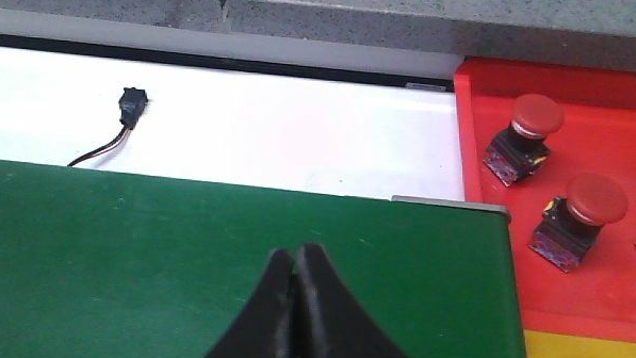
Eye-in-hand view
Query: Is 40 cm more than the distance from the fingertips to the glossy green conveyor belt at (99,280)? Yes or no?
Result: yes
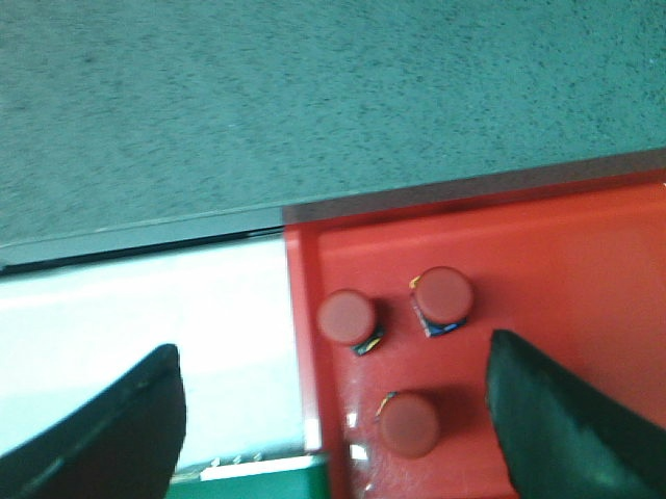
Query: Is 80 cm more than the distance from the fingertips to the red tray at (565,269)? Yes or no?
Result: yes
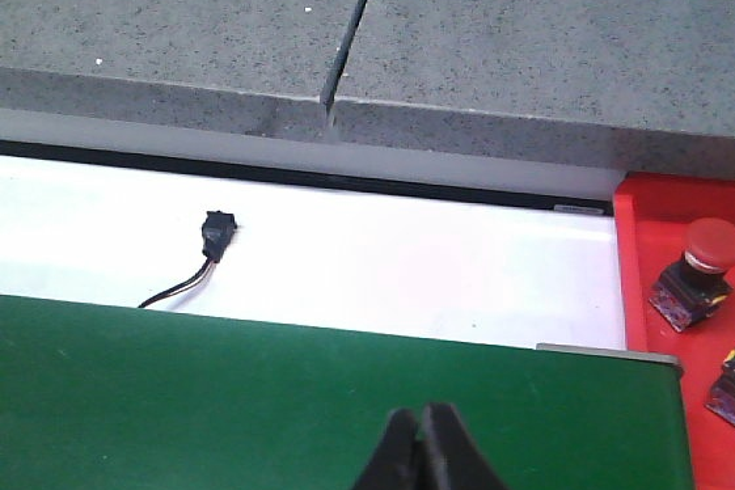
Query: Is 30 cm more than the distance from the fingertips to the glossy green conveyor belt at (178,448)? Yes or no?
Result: yes
